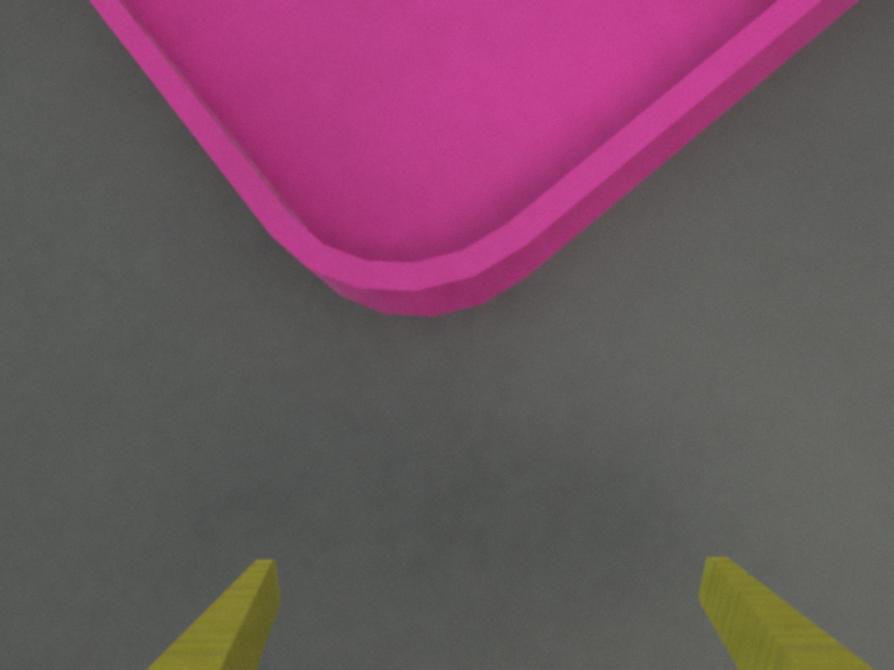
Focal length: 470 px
**Question:** In gripper coordinates, how is the surface at (426, 92) offset from the fingertips? I need it in centimeters. Roughly is fine. Don't use digits.
**Answer:** One centimetre left; ten centimetres up; ten centimetres forward

**Question:** Which direction along each gripper axis, and how far, to get the fingertips on the surface at (402, 46)? I need it in centimeters. Roughly is fine. Don't use digits.
**Answer:** Two centimetres left; twelve centimetres up; eleven centimetres forward

**Question:** alignment move for the surface at (690, 45)? I need it in centimeters. Roughly is fine. Don't use digits.
**Answer:** Seven centimetres right; eleven centimetres up

**Question:** In this picture, how far from the camera is the surface at (690, 45)? I need it in centimeters. Roughly is fine. Don't use digits.
**Answer:** Fourteen centimetres

